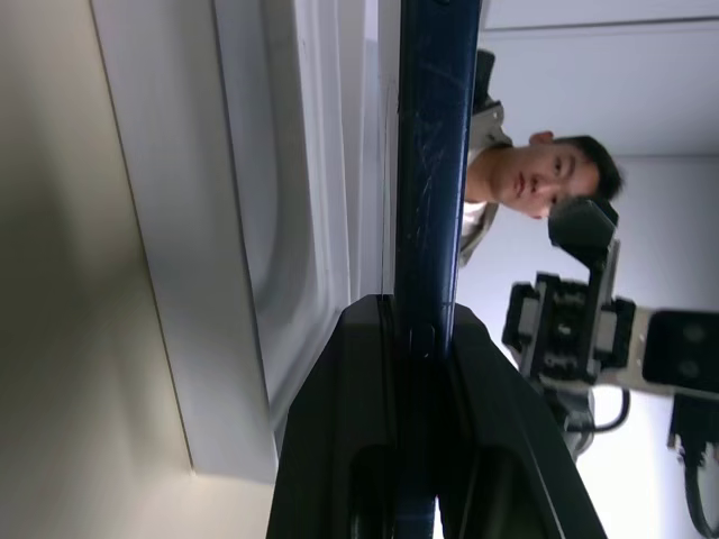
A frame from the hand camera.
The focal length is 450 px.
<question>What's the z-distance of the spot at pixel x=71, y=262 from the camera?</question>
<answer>0.082 metres</answer>
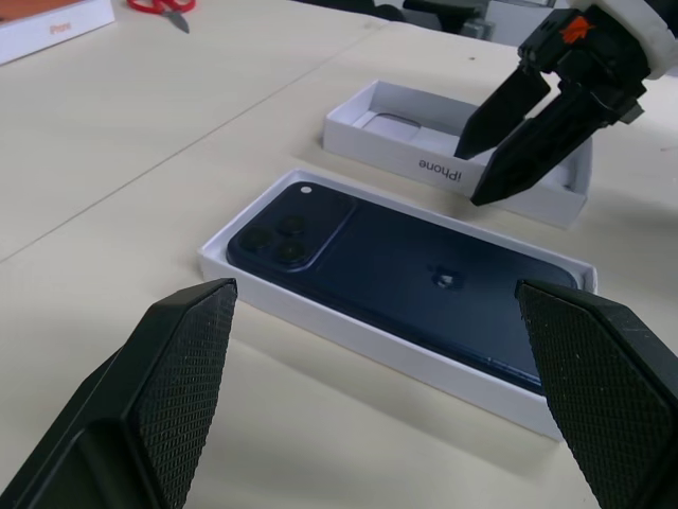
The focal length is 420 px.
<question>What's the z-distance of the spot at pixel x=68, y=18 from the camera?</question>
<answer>0.453 metres</answer>
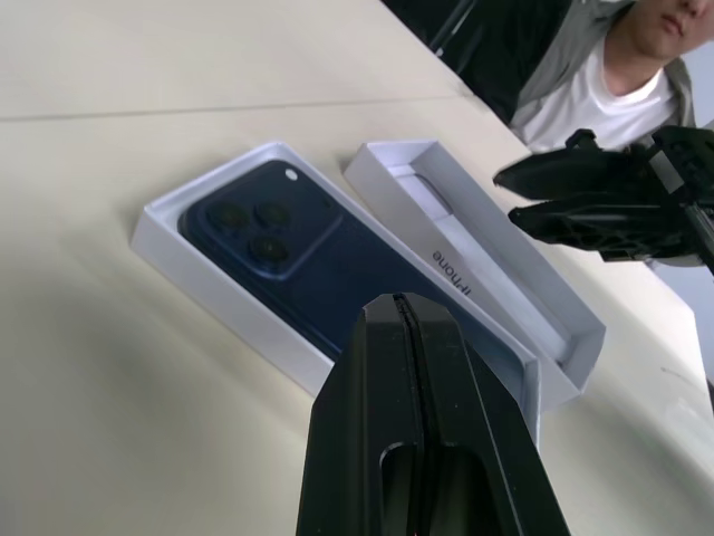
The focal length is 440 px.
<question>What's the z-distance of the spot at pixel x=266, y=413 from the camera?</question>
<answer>0.147 metres</answer>
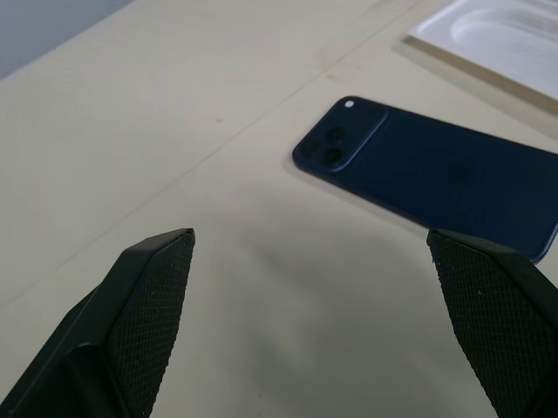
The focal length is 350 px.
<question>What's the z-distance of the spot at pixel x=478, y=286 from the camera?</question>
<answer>0.078 metres</answer>
